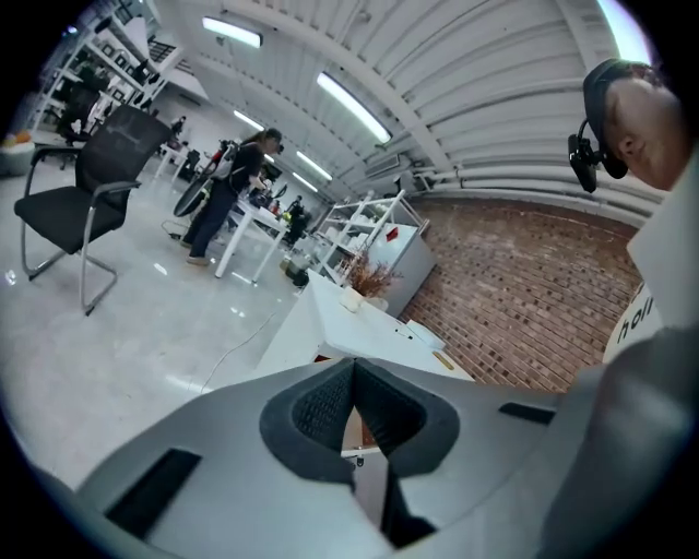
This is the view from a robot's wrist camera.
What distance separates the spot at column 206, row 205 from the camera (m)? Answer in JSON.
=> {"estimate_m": 1.216}
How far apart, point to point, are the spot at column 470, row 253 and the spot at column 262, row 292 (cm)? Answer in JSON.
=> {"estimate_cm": 241.0}
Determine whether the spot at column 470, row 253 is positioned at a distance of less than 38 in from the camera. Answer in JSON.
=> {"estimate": false}
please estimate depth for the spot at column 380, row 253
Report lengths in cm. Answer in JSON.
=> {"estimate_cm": 175.3}
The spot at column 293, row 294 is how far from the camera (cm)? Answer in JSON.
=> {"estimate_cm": 240.8}
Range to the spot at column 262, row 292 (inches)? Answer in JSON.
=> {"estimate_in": 72.7}
